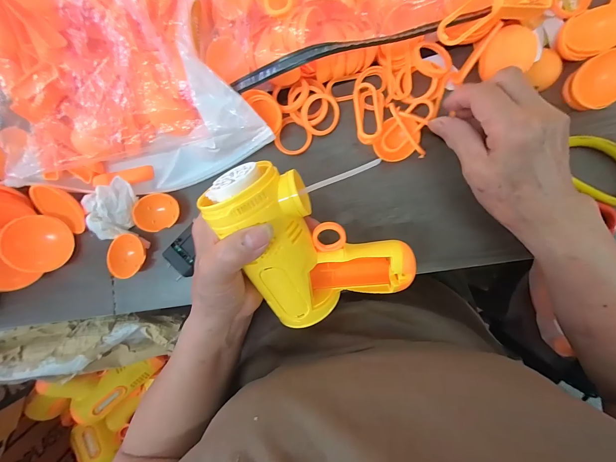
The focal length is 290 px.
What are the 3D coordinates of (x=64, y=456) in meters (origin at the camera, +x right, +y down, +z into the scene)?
(-0.460, 0.426, 0.551)

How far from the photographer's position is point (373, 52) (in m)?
0.251

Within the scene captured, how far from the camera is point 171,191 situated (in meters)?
0.282

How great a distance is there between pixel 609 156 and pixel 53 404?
789 millimetres

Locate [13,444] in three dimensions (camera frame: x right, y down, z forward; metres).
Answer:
(-0.498, 0.361, 0.493)

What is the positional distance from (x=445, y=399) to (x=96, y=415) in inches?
21.29

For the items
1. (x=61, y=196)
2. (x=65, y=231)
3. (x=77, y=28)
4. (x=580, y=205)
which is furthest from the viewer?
(x=65, y=231)

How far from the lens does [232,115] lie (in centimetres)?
24.3

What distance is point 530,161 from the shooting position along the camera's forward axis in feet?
0.604

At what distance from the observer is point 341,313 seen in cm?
27.3

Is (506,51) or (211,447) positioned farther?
(506,51)

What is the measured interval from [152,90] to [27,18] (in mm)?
119

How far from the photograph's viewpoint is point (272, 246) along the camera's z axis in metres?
0.192

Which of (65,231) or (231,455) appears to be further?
(65,231)

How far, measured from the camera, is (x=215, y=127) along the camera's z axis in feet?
0.798

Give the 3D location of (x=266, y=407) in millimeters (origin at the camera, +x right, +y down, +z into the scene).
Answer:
(-27, 115, 189)

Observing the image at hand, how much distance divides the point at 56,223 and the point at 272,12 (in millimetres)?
286

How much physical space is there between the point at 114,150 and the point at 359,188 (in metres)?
0.215

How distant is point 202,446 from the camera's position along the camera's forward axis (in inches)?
7.44

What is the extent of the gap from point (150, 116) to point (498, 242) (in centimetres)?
31.1

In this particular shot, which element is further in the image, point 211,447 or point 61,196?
point 61,196

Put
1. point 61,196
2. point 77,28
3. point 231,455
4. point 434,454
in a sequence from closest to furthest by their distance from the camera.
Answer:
point 434,454 < point 231,455 < point 77,28 < point 61,196

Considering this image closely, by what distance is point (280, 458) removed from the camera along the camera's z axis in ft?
0.534
